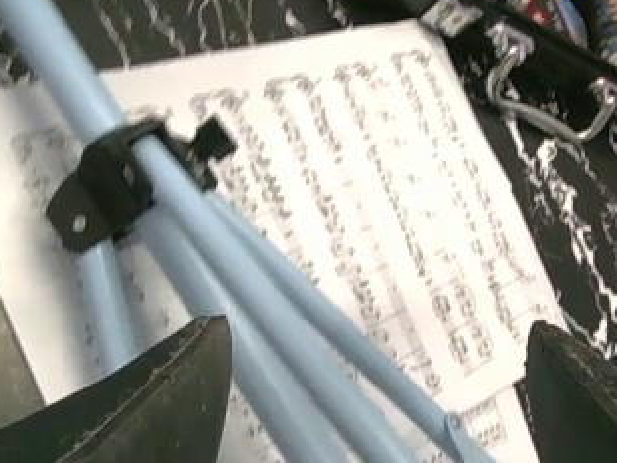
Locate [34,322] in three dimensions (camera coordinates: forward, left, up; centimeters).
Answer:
(29.7, 10.1, -3.4)

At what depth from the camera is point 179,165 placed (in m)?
0.272

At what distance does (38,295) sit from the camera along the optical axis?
301mm

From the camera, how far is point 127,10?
1.182 ft

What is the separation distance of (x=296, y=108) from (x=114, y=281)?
0.147 meters

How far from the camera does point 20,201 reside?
30.8cm

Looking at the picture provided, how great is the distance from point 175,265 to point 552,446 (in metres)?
0.172

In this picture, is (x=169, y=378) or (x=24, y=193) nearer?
(x=169, y=378)

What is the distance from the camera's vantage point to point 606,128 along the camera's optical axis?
54.9 cm

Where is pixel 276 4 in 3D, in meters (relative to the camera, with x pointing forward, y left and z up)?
(0.411, 0.016, 0.118)

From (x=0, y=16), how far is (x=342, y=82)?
0.174m

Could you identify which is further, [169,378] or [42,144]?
[42,144]

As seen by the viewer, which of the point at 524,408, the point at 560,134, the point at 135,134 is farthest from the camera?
the point at 560,134

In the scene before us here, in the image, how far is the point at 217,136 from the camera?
0.952 ft

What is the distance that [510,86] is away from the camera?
50.2 centimetres

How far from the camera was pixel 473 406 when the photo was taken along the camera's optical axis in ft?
1.312

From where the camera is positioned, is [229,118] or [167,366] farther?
[229,118]

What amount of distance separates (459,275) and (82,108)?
0.219 m

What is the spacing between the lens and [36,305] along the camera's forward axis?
0.300 meters

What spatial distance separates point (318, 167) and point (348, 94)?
49 millimetres

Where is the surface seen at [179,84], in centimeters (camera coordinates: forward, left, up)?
(36.0, 5.7, 6.6)

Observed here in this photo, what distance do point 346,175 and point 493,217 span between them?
98 millimetres

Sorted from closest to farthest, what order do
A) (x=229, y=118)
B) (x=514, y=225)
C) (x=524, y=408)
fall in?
(x=229, y=118) → (x=524, y=408) → (x=514, y=225)
